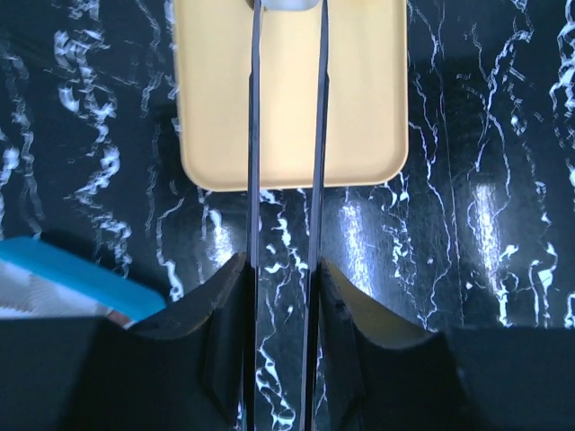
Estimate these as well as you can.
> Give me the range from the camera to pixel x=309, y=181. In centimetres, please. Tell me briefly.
I'd estimate 35.3 centimetres.
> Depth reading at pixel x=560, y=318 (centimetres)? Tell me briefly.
Depth: 36.6 centimetres.
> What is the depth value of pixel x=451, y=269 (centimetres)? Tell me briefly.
It's roughly 36.3 centimetres from the lens.
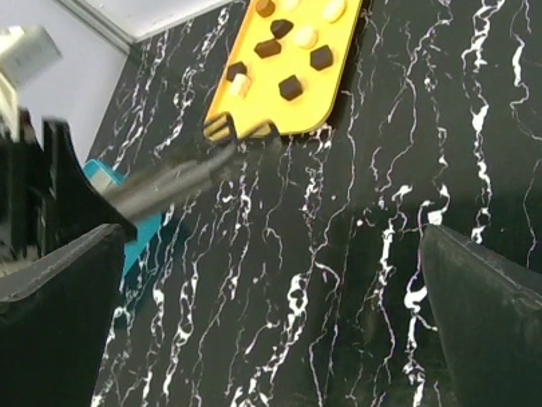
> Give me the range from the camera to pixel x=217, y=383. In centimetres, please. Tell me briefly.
I'd estimate 56.2 centimetres.
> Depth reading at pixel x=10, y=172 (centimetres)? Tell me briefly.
Depth: 33.7 centimetres.
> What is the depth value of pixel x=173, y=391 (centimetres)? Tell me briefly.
It's roughly 59.5 centimetres from the lens.
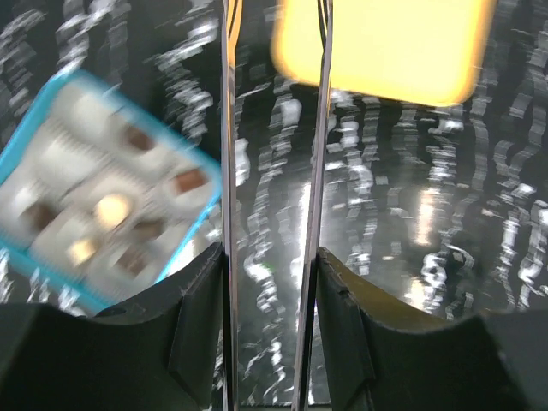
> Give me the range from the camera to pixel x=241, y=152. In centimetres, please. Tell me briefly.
I'd estimate 37.6 centimetres.
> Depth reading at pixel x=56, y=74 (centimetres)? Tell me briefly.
Depth: 35.0 centimetres.
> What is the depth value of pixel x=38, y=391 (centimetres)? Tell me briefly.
It's roughly 3.6 centimetres from the lens.
